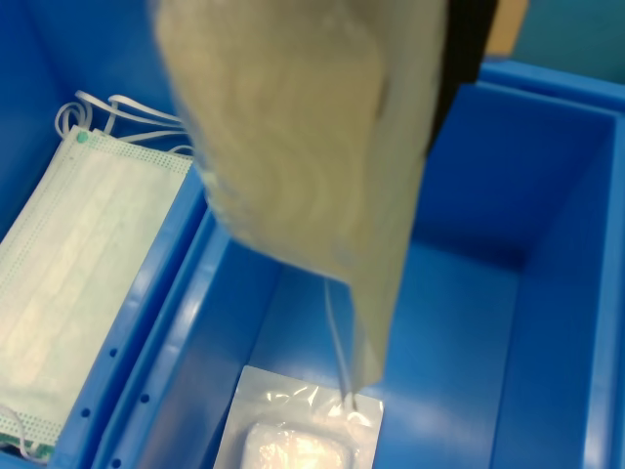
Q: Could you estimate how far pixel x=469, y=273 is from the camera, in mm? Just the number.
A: 348
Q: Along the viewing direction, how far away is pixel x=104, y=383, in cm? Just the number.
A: 19.3
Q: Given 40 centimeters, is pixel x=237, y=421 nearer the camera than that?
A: Yes
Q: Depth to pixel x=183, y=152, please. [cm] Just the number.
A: 37.5
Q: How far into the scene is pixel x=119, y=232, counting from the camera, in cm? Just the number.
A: 33.4
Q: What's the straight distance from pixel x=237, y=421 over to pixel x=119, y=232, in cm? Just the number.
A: 12.3
